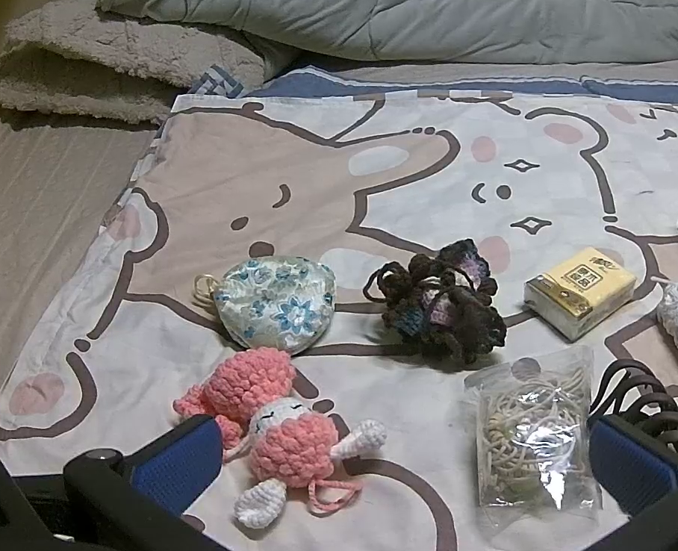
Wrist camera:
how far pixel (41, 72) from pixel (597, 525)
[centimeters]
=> 90.4 centimeters.
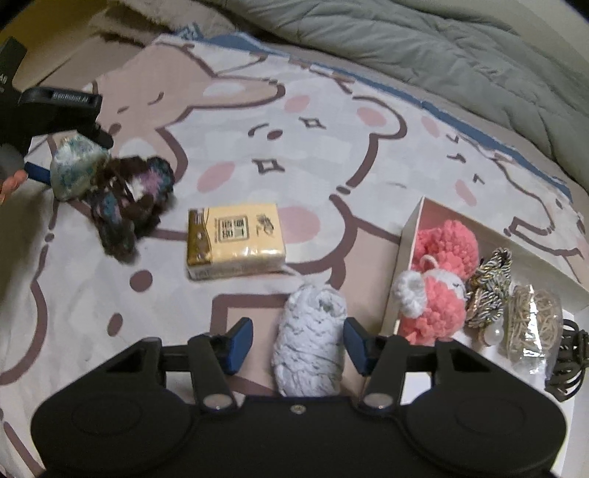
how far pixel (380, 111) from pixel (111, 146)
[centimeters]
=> 36.0 centimeters.
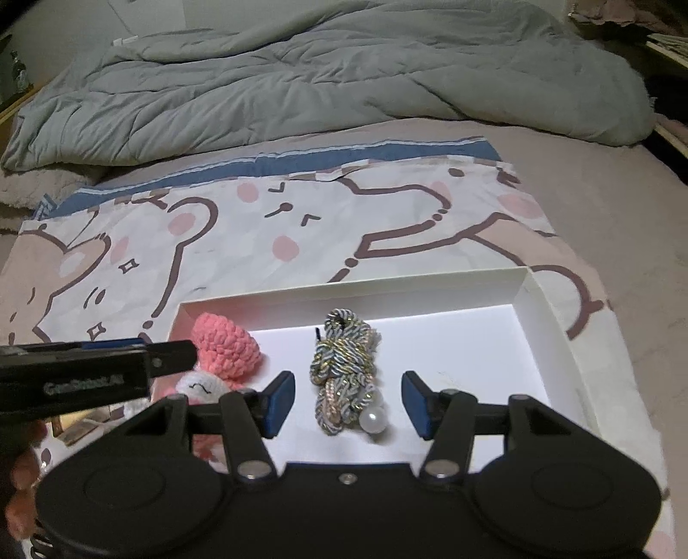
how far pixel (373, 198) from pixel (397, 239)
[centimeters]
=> 7.7 centimeters.
